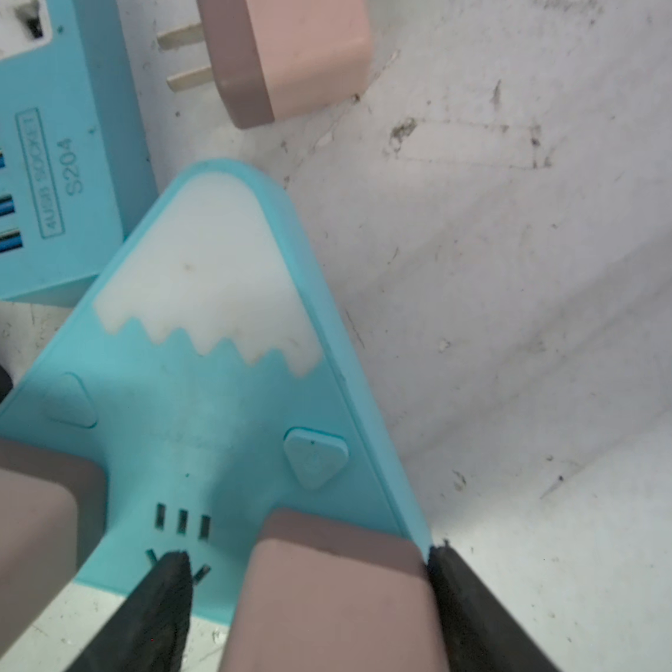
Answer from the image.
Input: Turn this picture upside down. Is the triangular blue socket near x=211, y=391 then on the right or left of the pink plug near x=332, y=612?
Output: right
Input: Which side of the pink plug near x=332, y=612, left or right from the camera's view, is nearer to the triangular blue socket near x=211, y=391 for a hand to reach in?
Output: left
